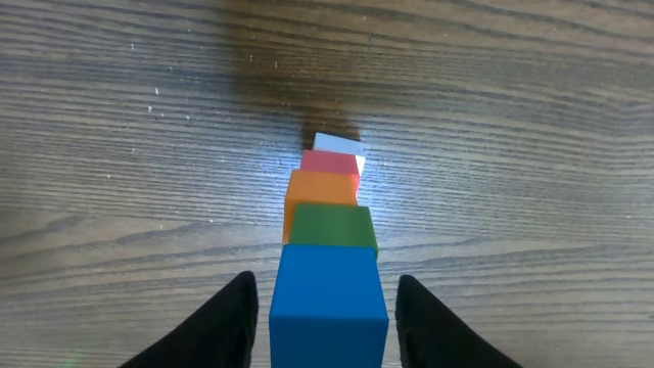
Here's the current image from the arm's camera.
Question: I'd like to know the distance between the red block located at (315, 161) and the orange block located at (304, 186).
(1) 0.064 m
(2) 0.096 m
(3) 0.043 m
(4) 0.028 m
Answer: (4) 0.028 m

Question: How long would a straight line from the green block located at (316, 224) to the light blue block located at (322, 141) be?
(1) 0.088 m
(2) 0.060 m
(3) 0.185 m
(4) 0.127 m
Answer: (1) 0.088 m

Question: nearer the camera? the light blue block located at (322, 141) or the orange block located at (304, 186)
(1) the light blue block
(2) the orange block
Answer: (2) the orange block

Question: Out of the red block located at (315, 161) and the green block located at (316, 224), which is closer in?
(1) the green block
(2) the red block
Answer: (1) the green block

